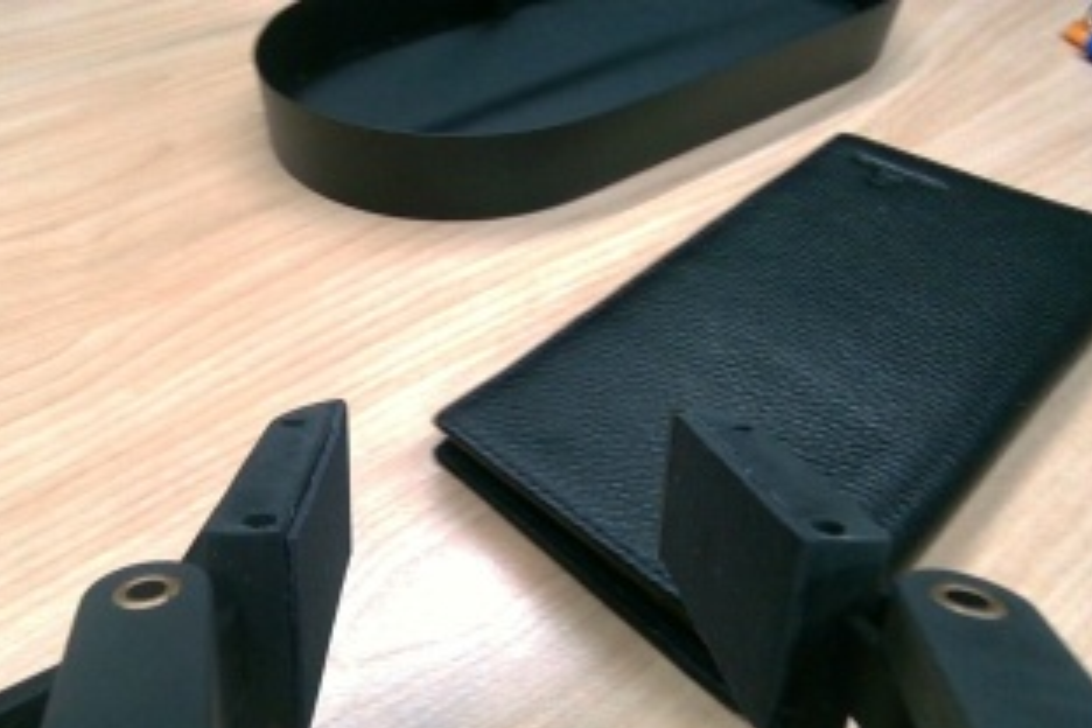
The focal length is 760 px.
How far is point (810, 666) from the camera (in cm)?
7.3
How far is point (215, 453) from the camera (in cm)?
19.1
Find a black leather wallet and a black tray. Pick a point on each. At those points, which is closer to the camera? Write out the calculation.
Black leather wallet: at (869, 316), depth ~ 19.1 cm
Black tray: at (463, 110), depth ~ 30.7 cm
Compare the depths: 19.1 < 30.7
Closer to the camera: black leather wallet
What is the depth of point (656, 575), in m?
0.147
